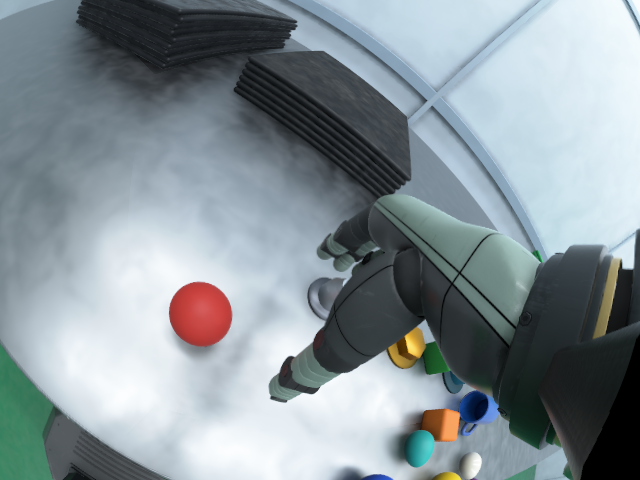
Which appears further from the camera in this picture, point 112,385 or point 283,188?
point 283,188

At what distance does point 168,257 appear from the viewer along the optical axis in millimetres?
260

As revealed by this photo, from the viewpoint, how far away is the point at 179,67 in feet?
1.434

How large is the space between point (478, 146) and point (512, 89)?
0.456 m

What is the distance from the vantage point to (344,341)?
3.97 inches

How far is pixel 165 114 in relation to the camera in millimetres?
352

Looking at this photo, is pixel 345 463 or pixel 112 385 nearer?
pixel 112 385

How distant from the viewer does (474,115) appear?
1.155 meters

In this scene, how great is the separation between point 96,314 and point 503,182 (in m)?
1.957

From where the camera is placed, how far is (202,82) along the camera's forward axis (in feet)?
1.493

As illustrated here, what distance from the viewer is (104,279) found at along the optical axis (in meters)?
0.198

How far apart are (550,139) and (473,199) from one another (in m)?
0.749

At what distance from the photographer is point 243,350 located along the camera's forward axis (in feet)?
0.854

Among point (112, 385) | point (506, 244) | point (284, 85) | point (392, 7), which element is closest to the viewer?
point (506, 244)

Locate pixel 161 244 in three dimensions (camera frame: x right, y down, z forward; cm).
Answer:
(-19.8, 0.6, 26.1)

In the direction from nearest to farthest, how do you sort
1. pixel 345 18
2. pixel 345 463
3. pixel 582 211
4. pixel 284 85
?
pixel 345 463 → pixel 284 85 → pixel 345 18 → pixel 582 211

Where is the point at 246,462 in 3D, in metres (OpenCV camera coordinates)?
(-0.083, 0.250, 0.185)

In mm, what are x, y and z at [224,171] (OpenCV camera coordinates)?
(-158, -113, 373)

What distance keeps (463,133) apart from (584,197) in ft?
4.124

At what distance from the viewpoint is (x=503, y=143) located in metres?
1.188

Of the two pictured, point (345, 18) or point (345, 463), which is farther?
point (345, 18)

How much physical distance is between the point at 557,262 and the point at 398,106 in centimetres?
155.3

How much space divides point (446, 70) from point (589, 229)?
6.192ft
